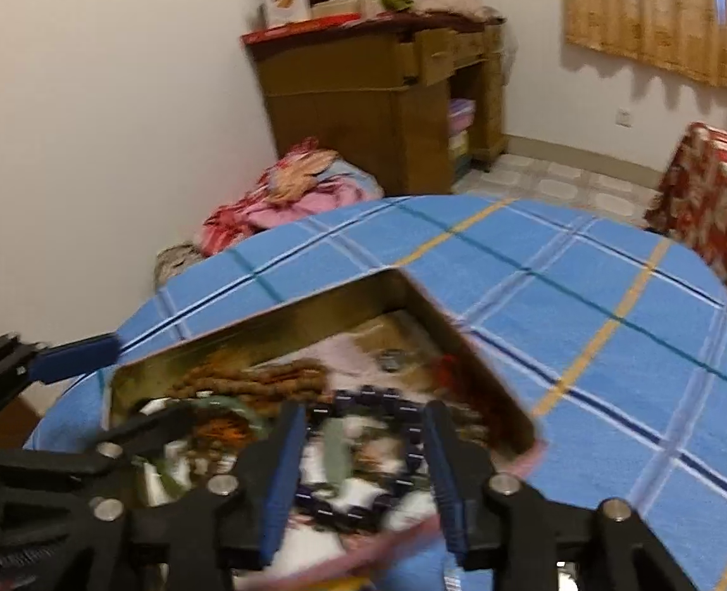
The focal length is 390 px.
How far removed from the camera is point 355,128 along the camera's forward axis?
3.789ft

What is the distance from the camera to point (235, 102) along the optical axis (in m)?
1.174

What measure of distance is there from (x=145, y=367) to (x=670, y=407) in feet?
1.047

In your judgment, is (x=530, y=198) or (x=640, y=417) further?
(x=530, y=198)

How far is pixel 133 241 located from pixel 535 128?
6.575 feet

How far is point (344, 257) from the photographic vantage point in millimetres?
324

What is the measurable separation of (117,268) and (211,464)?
1.065m

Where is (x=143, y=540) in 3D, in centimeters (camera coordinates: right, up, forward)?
(-4.6, -5.0, 5.9)

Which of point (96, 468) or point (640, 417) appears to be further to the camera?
point (640, 417)

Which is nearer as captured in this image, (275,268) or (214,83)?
(275,268)

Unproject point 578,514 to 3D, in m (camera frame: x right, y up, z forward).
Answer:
(0.050, -0.049, 0.068)

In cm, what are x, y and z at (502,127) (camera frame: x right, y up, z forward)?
(75.9, 92.5, 189.5)

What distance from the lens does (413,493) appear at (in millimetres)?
171

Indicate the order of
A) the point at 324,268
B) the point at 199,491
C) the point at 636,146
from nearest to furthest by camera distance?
1. the point at 199,491
2. the point at 324,268
3. the point at 636,146

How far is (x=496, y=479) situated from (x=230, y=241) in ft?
3.779

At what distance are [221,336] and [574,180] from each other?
6.526 feet

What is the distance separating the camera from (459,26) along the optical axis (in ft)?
3.817

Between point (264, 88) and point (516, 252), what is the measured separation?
1.268 meters

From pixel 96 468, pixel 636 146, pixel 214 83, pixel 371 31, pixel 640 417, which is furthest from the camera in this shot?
pixel 636 146

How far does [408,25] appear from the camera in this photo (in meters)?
0.881

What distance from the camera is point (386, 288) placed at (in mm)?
252

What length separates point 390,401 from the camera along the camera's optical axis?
0.200 meters

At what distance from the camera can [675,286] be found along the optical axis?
23.9 centimetres
